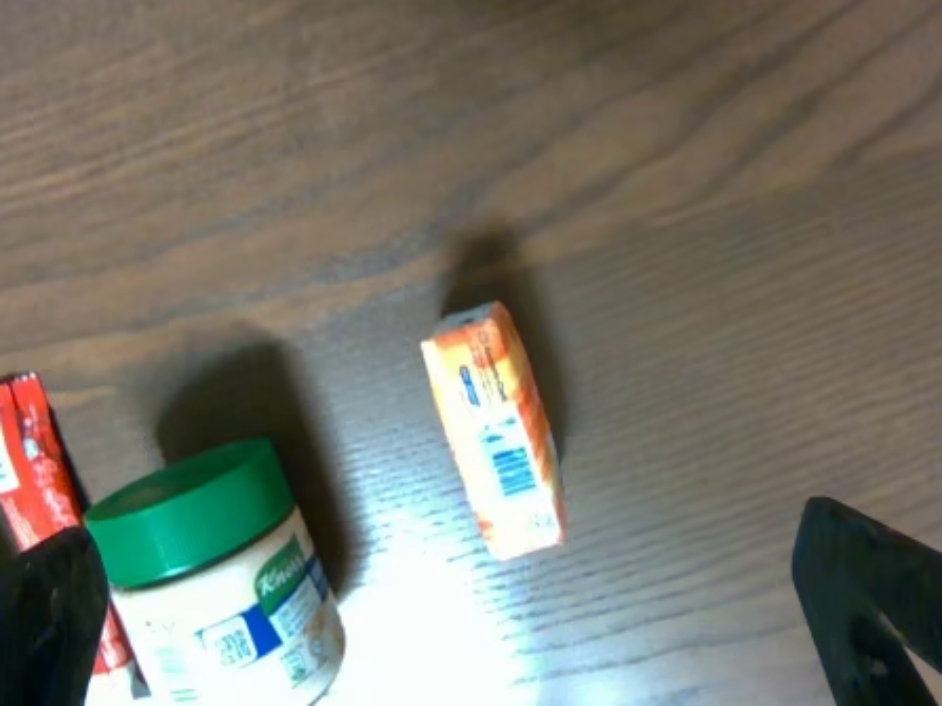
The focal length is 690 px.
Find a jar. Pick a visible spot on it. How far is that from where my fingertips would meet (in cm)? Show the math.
Where the fingertips would meet: at (430, 574), depth ≈ 9.5 cm
Jar: at (220, 591), depth ≈ 20.9 cm
Forward = object depth - fingertip depth = 20.9 - 9.5 = 11.4 cm
Right of the fingertips ≈ -6.5 cm
Down from the fingertips ≈ 4.7 cm
Total distance = √(forward² + right² + down²) = √(11.4² + (-6.5)² + 4.7²) = 13.9 cm
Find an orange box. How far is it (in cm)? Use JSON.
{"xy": [487, 399], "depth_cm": 20.7}
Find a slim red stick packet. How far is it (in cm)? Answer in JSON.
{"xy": [5, 409], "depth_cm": 26.9}
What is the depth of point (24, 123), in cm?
26.1
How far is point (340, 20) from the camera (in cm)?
24.9
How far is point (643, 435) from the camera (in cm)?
25.9
